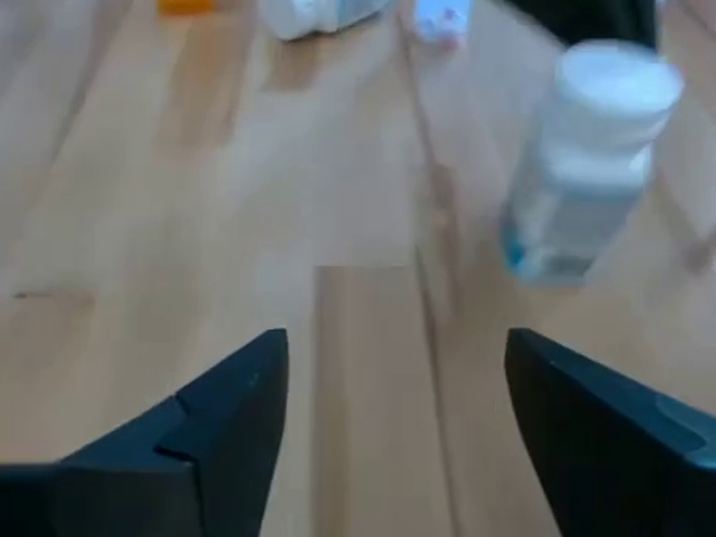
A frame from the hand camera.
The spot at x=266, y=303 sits 0.211 meters from the camera.
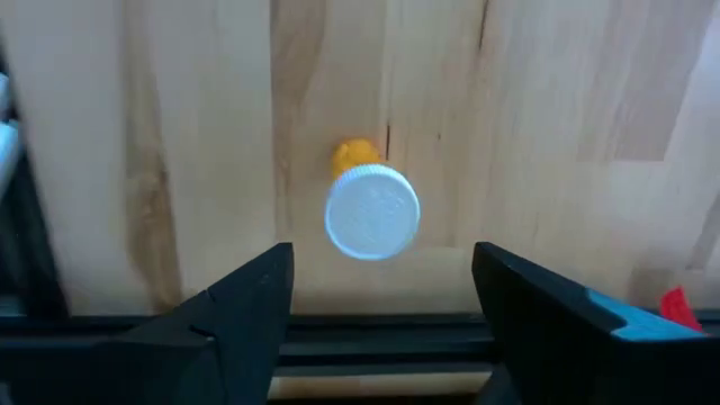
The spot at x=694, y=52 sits 0.149 meters from the camera.
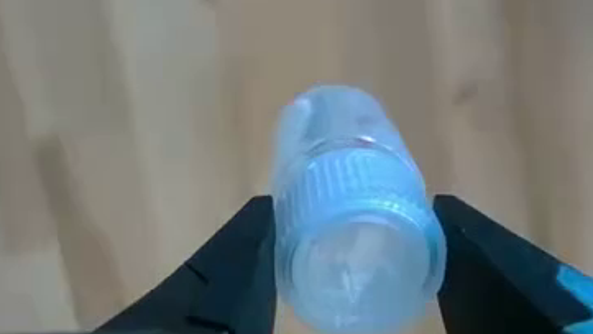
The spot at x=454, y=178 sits 0.244 meters from the camera.
